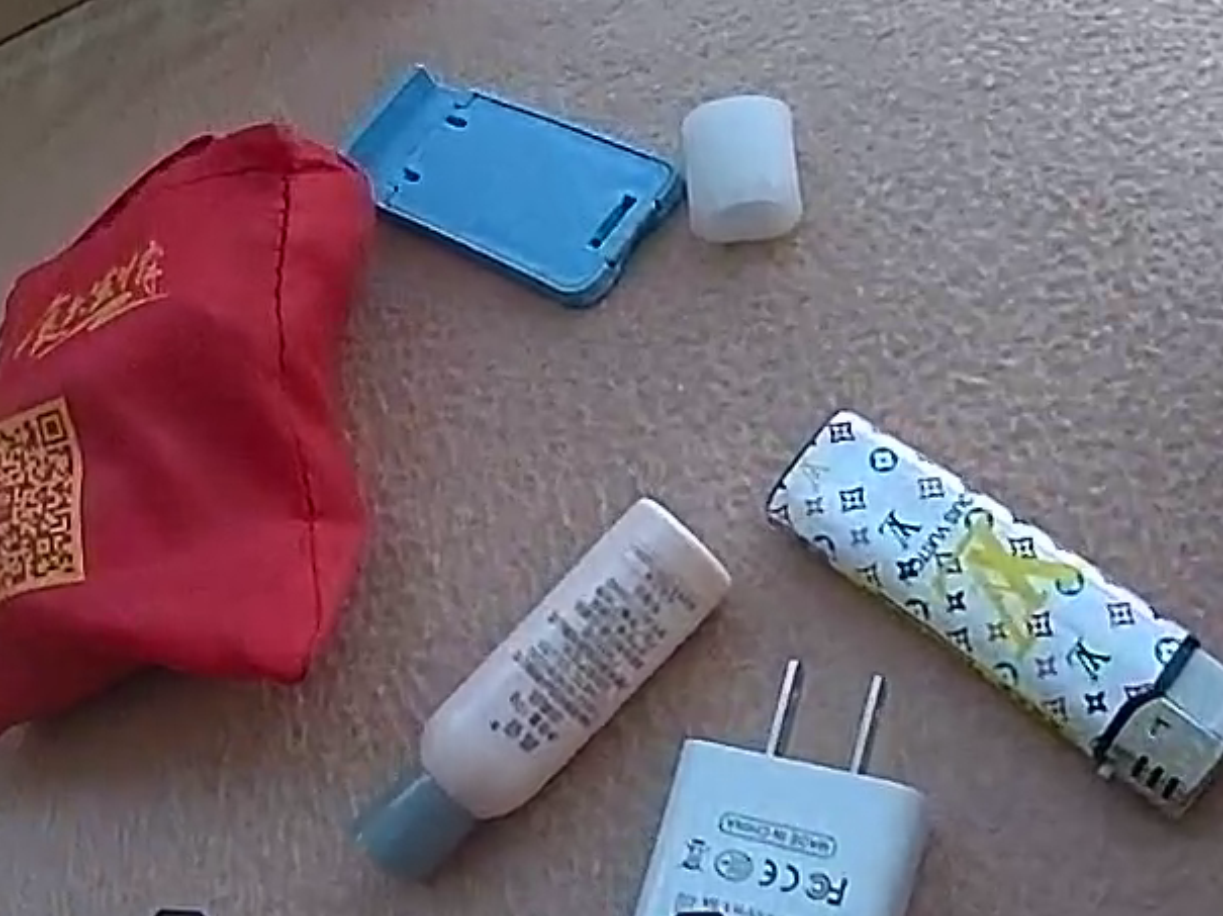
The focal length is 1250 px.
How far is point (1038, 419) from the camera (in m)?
0.18
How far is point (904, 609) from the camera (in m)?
0.18
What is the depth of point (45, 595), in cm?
21.2
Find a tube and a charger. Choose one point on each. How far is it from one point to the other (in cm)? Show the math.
Tube: pixel (645, 585), depth ≈ 18.6 cm
Charger: pixel (769, 842), depth ≈ 16.0 cm
Offset in the image plane ≈ 3.7 cm
Depth offset = 18.6 - 16.0 = 2.6 cm
Straight-line distance = sqrt(offset in the image plane^2 + depth offset^2) = sqrt(3.7^2 + 2.6^2) = 4.5 cm
